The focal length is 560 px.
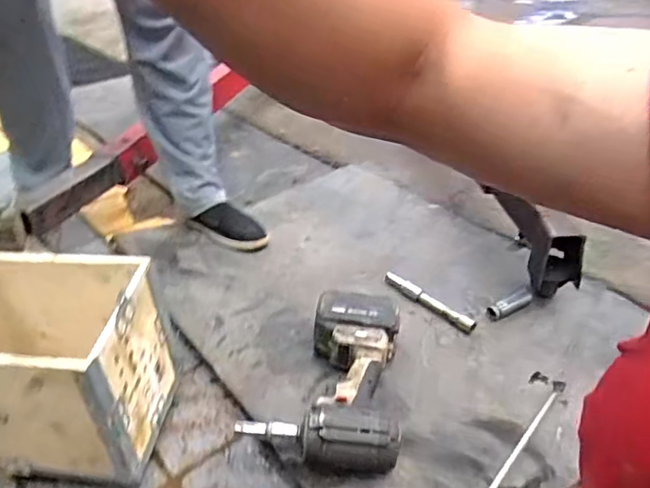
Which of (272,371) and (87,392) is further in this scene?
(272,371)

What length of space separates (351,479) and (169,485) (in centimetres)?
22.9

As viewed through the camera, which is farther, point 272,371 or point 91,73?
point 91,73

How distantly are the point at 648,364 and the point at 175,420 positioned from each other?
645 mm

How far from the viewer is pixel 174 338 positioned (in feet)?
2.878

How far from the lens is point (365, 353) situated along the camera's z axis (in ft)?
2.597

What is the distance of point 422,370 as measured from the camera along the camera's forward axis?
0.844 meters

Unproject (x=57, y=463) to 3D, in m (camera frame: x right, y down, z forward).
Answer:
(-0.322, 0.264, 0.654)

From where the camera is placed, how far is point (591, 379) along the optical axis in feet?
2.721

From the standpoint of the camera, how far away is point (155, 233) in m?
1.110

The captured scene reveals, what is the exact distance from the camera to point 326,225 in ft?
3.941

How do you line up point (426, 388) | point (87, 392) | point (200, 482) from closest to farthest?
point (87, 392) < point (200, 482) < point (426, 388)

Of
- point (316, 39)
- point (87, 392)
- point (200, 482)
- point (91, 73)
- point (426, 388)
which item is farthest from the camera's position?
point (91, 73)

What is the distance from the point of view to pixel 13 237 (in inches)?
30.07

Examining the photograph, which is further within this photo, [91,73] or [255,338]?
[91,73]

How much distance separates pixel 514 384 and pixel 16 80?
1.046 m

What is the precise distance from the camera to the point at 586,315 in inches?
36.65

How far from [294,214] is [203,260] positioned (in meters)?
0.271

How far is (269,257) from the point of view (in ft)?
3.612

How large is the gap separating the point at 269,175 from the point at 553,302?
2.303 ft

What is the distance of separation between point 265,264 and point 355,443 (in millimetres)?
510

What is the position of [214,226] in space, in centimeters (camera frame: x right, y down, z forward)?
(-22.5, -3.6, 114.0)

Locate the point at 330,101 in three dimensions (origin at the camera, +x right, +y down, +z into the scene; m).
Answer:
(0.003, -0.078, 0.313)
